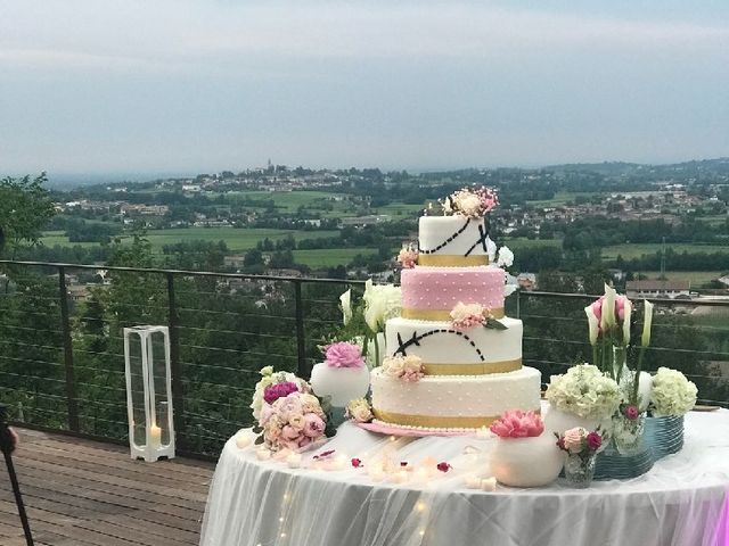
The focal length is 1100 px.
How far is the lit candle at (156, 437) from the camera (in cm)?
600.0
